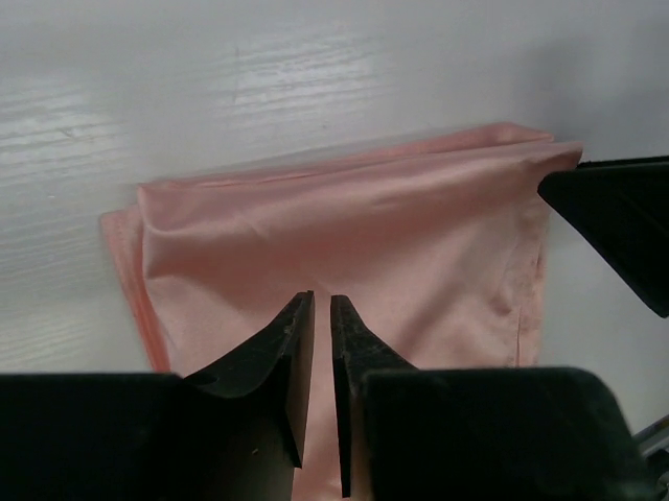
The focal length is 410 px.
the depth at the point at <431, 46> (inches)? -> 8
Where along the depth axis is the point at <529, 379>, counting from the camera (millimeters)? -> 33
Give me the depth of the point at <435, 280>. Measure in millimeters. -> 252
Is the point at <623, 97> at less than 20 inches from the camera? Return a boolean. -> true
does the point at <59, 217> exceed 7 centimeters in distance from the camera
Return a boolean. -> true
